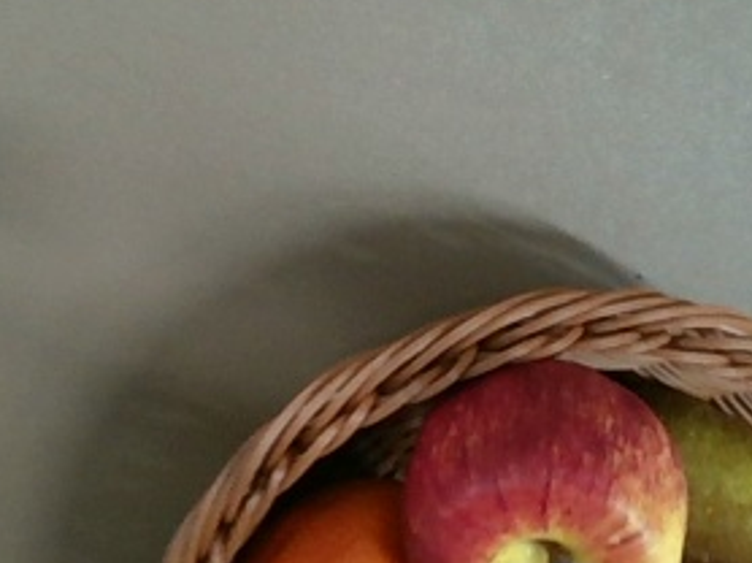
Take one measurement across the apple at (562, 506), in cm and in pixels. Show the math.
Physical span ≈ 6.7 cm
Edges: (404, 506), (685, 506)
Span in the image = 685 - 404 = 281 px
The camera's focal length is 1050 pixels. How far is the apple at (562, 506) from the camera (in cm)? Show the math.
Distance from the camera = focal length · physical span / span in the image = 1050 · 6.7 / 281 = 25.0 cm
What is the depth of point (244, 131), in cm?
31.4
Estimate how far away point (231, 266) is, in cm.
32.5
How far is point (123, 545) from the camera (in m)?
0.345
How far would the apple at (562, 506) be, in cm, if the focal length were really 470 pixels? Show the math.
Distance from the camera = focal length · physical span / span in the image = 470 · 6.7 / 281 = 11.2 cm
